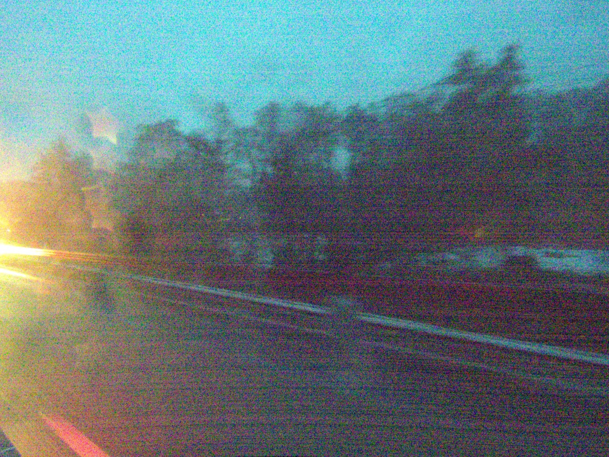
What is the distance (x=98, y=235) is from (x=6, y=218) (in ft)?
150

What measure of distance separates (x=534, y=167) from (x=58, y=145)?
7468 cm

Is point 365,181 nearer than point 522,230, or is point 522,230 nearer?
point 522,230

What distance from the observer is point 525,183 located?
120ft

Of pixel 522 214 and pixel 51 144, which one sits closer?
pixel 522 214

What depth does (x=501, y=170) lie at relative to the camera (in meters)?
35.8

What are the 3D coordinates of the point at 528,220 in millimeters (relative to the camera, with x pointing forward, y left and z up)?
(36355, -20447, 703)

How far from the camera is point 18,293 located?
9.06 metres

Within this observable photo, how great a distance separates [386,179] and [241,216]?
25.6 metres

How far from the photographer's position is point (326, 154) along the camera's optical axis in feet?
175

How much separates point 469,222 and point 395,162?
10570 mm

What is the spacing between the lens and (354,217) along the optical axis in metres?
58.4

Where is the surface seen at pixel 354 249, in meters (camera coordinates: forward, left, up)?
(58.59, -7.48, -3.09)

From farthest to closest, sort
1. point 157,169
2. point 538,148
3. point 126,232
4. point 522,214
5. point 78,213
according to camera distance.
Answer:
point 78,213, point 126,232, point 157,169, point 538,148, point 522,214

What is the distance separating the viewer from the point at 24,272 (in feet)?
46.6

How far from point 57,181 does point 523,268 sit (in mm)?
67854

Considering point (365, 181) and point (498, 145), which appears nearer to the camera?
point (498, 145)

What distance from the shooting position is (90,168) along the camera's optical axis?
66668 millimetres

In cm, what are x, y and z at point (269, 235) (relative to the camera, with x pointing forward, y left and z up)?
(4558, 431, -84)

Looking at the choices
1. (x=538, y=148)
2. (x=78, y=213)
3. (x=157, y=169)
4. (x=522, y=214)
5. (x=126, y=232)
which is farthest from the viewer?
(x=78, y=213)

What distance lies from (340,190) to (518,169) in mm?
19411

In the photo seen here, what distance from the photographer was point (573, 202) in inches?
3218

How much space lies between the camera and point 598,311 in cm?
432
